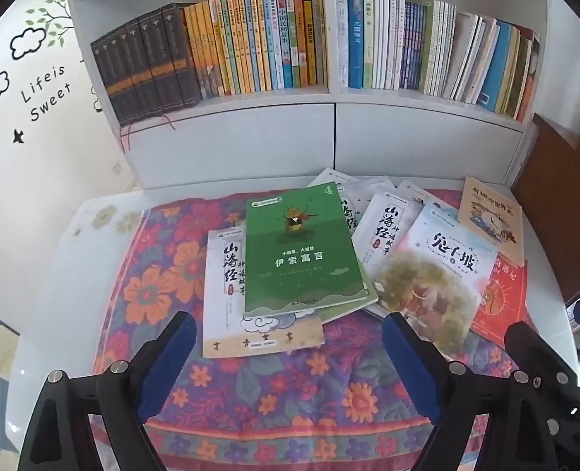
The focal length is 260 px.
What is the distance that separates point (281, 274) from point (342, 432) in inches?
9.15

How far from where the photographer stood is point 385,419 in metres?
0.23

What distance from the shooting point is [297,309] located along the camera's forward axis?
0.32 m

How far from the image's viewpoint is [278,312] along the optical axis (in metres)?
0.33

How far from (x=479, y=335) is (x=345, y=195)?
13.24 inches

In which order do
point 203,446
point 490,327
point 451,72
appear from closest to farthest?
point 203,446 → point 490,327 → point 451,72

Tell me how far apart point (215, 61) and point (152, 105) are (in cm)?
16.1

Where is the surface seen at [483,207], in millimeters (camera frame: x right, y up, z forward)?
(418, 65, 432)

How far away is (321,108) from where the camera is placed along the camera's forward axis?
441 mm

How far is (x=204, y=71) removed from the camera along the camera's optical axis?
0.42 metres

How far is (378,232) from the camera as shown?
387mm

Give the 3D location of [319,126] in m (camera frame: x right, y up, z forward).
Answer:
(0.059, 0.217, 0.473)

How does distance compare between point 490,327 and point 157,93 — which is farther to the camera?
point 157,93

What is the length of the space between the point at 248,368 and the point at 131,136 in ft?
1.76

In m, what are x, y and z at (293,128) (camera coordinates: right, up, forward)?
(0.007, 0.213, 0.478)

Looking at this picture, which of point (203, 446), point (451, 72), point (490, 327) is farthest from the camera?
point (451, 72)

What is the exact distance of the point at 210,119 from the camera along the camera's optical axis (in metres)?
0.46

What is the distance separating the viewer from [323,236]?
1.260 feet

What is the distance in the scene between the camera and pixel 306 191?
45.0cm

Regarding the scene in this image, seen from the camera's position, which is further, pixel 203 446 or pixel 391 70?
pixel 391 70

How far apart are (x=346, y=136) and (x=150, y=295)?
1.564 ft

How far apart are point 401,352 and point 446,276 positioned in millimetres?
311

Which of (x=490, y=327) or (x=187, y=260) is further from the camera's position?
(x=187, y=260)
